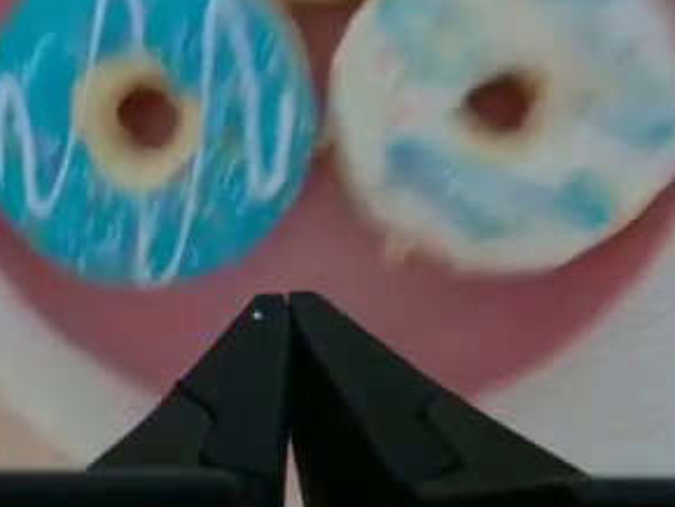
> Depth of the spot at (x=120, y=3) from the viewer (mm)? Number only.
168
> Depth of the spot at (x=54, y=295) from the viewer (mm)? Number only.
183
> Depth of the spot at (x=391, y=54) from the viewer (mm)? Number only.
178
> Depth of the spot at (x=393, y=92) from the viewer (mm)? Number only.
177
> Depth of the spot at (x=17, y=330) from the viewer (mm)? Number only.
206
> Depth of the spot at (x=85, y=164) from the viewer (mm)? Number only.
171
